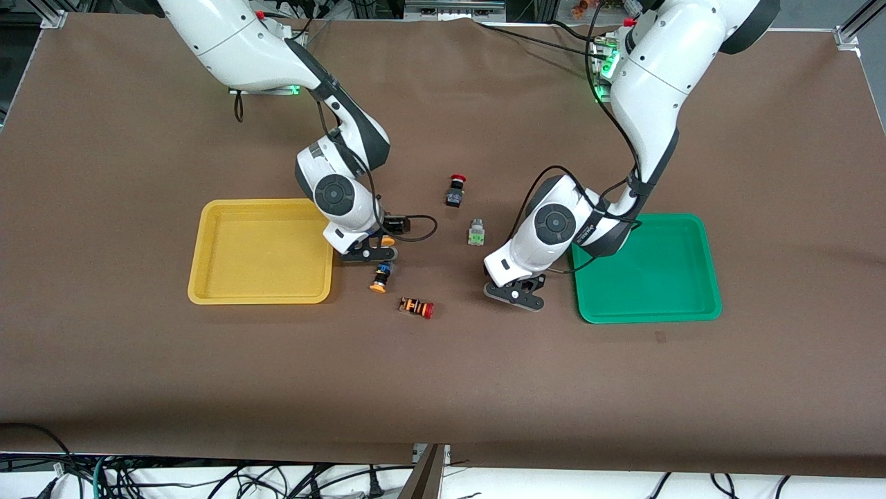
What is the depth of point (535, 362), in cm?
102.4
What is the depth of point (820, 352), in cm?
103.0
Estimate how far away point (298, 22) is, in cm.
132.5
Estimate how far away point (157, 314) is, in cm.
105.5
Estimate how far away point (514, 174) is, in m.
1.175
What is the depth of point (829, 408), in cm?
99.2
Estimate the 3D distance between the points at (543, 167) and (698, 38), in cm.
57.6
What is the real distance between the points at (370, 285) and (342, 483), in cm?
42.5
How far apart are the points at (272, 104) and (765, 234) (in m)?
1.325
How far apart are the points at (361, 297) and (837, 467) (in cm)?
109.4
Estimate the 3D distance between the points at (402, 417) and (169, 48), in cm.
121.3
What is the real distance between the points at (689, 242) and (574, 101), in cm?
47.7
